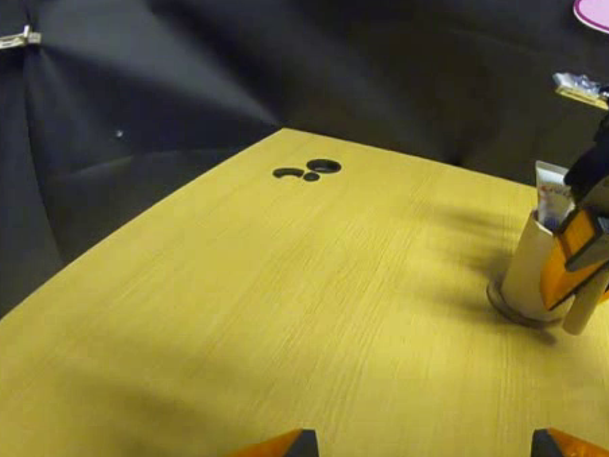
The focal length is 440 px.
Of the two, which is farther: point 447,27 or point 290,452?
point 447,27

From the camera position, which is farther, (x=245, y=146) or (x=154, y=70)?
(x=245, y=146)

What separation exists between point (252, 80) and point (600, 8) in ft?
1.798

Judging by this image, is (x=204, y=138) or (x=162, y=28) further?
(x=204, y=138)

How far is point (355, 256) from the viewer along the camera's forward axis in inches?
17.67

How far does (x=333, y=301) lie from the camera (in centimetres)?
38.4

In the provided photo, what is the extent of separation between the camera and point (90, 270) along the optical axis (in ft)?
1.289

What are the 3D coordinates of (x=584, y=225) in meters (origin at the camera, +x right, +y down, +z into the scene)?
(0.174, -0.004, 0.230)

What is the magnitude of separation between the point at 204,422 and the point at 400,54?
1.933 feet

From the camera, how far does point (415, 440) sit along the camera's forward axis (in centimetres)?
25.2

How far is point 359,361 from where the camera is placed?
31.9cm

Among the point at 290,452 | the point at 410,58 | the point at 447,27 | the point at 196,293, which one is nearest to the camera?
the point at 290,452

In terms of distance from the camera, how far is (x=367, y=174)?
637 mm

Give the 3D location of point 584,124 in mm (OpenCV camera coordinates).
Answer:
(414, -191, 540)

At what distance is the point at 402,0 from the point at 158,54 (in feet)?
1.277

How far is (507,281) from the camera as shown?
0.378 meters

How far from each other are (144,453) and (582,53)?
0.705 meters

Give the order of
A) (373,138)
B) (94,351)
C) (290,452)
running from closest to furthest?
(290,452) → (94,351) → (373,138)

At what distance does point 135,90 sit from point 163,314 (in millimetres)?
475

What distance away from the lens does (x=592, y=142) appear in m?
0.552

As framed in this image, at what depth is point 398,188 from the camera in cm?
60.4

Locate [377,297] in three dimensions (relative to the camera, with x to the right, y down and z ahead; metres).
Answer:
(0.067, 0.073, 0.392)

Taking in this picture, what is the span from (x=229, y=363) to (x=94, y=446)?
13.0 cm
